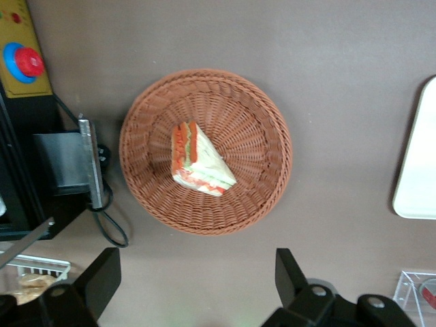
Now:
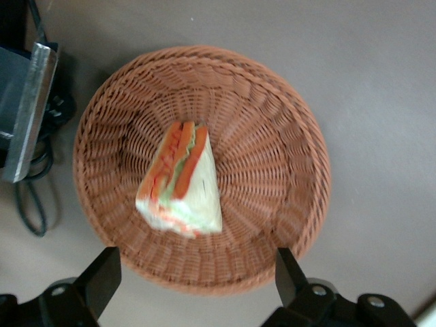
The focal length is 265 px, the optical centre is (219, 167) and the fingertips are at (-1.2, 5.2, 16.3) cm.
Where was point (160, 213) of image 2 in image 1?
[189, 176]
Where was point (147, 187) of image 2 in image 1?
[175, 166]
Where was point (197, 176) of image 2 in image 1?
[200, 149]
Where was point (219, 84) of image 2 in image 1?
[188, 91]
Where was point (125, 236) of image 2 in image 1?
[178, 215]
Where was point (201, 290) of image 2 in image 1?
[242, 224]
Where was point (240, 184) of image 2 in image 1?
[233, 146]
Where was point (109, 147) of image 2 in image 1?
[142, 163]
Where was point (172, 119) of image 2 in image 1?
[172, 126]
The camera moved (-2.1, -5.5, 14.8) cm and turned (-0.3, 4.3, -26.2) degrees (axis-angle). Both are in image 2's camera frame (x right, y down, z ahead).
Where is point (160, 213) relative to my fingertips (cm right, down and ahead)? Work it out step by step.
Same point in image 1: (189, 176)
Lens distortion: small
Without the rotation = (189, 176) rotated by (0.3, -4.3, 26.2) degrees = (169, 156)
Parallax in y = 156 - 213 = -57 px
Pixels from centre = 156 - 167 = -11 px
Depth = (focal length · move down - pixels from centre · move ahead) / parallax = (265 · (-5.5) - (-11) · 14.8) / (-57) = (-1457.5 - (-162.8)) / (-57) = -1294.7 / (-57) = 22.7 cm
Right of the camera = (x - centre x) · depth / focal length = (160 - 219) · 22.7 / 265 = -5.1 cm
Down from the camera = (y - centre y) · depth / focal length = (213 - 167) · 22.7 / 265 = 3.9 cm
Offset = (right, down, depth) - fingertips = (-5.1, 3.9, 22.7) - (-1.2, 5.2, 16.3) = (-3.9, -1.3, 6.4) cm
If I closed now, would that point be between the fingertips? no
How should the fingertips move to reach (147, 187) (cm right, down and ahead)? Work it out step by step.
Same point in image 1: (175, 166)
Lens distortion: small
Without the rotation = (175, 166) rotated by (0.3, -4.3, 26.2) degrees = (160, 141)
Parallax in y = 141 - 187 = -46 px
Pixels from centre = 141 - 167 = -26 px
Depth = (focal length · move down - pixels from centre · move ahead) / parallax = (265 · (-5.5) - (-26) · 14.8) / (-46) = (-1457.5 - (-384.8)) / (-46) = -1072.7 / (-46) = 23.3 cm
Right of the camera = (x - centre x) · depth / focal length = (147 - 219) · 23.3 / 265 = -6.3 cm
Down from the camera = (y - centre y) · depth / focal length = (187 - 167) · 23.3 / 265 = 1.8 cm
Offset = (right, down, depth) - fingertips = (-6.3, 1.8, 23.3) - (-1.2, 5.2, 16.3) = (-5.1, -3.4, 7.0) cm
If I closed now, would that point be between the fingertips? no
